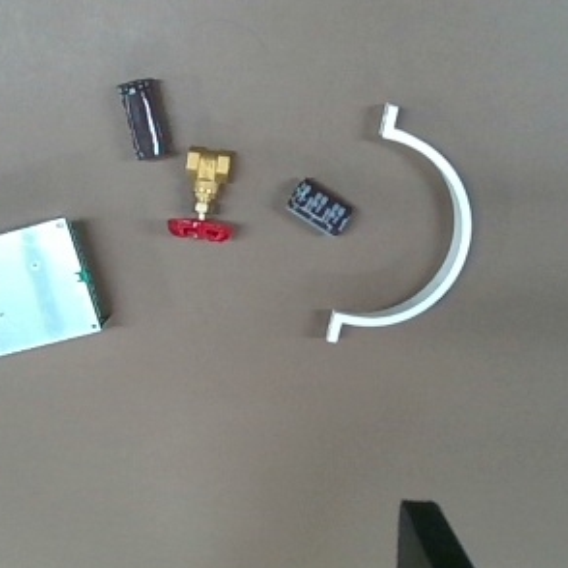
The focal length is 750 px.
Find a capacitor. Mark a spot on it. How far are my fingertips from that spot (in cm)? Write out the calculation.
Where the fingertips would meet: at (177, 542), depth ≈ 16.4 cm
Capacitor: at (143, 114), depth ≈ 58.8 cm
Forward = object depth − fingertip depth = 58.8 − 16.4 = 42.4 cm
Right of the fingertips ≈ -5.3 cm
Down from the fingertips ≈ -17.6 cm
Distance = √(forward² + right² + down²) = √(42.4² + (-5.3)² + (-17.6)²) = 46.2 cm
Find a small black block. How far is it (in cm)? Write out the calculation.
Location: (321, 203)
Edges: (292, 191), (348, 226)
Span in pixels = √((348 − 292)² + (226 − 191)²) = 66 px
True span ≈ 5.2 cm
Distance = focal length × true span ÷ span in pixels = 750 × 5.2 ÷ 66 = 59.1 cm
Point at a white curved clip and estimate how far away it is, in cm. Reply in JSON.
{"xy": [462, 227], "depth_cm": 59.8}
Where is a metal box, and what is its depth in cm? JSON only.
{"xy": [10, 290], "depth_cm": 61.8}
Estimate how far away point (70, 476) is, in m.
0.693
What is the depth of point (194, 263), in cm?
64.0
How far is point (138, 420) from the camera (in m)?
0.676
